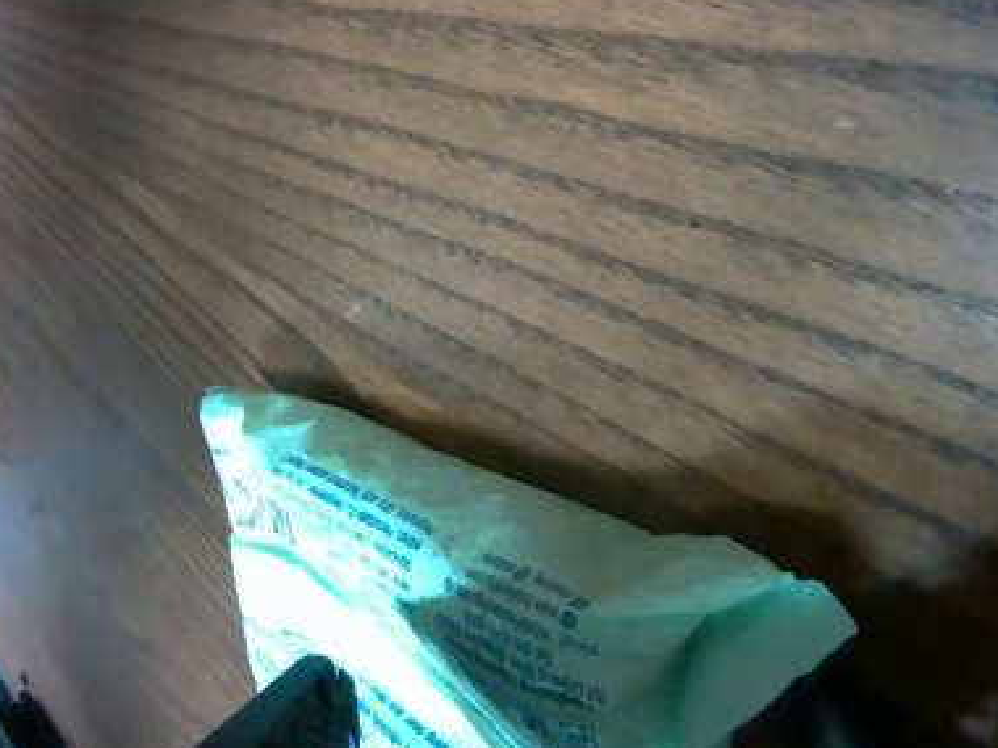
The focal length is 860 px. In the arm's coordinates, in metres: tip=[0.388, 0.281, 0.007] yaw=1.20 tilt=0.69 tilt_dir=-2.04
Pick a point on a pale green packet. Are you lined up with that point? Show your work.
Pale green packet: pixel (563, 646)
Going straight down, the gripper lands at: (592, 705)
Gap right in the picture ≈ -0.001 m
Gap up in the picture ≈ 0.009 m
Picture right, in the arm's axes = (cos(yaw), sin(yaw)) = (cos(1.20), sin(1.20)) = (0.362, 0.932)
Picture up, in the arm's axes = (-sin(yaw), cos(yaw)) = (-0.932, 0.362)
Move = gap right · picture right + gap up · picture up = -0.001 · (0.362, 0.932) + 0.009 · (-0.932, 0.362) = (-0.009, 0.002) m
New position = tip + move = (0.388, 0.281) + (-0.009, 0.002) = (0.379, 0.283) m
Length of the move = √((-0.009)² + 0.002²) = 0.009 m
Lined up (within 0.02 m)? 0.009 < 0.02, so yes
